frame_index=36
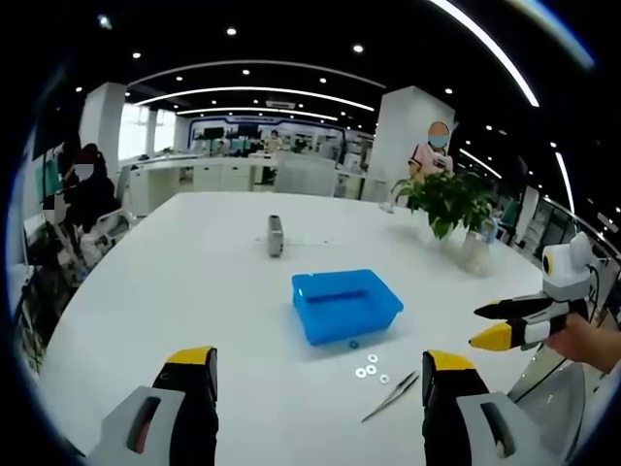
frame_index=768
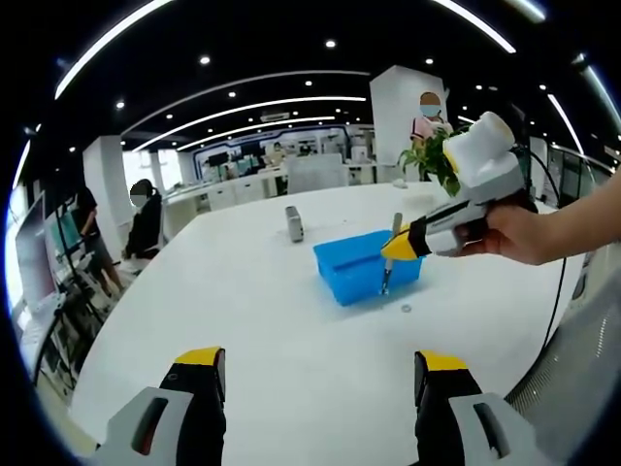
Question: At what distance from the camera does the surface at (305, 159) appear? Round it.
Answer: Approximately 1.59 metres.

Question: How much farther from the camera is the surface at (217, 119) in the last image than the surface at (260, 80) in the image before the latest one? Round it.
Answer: 0.89 metres.

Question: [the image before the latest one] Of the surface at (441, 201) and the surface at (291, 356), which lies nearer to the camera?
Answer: The surface at (291, 356).

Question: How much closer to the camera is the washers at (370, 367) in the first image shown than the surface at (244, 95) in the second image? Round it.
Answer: 2.71 metres.

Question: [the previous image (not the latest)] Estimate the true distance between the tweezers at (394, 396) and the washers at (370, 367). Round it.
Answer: Approximately 0.06 metres.

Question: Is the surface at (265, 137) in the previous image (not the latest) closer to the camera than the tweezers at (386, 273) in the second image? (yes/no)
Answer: No.

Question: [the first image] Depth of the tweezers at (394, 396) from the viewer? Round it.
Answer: Approximately 0.23 metres.

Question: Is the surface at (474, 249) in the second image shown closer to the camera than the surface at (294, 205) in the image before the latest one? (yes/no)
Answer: Yes.

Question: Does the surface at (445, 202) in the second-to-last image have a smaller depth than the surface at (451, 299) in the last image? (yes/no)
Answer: No.

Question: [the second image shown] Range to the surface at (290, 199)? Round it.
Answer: Approximately 1.00 metres.

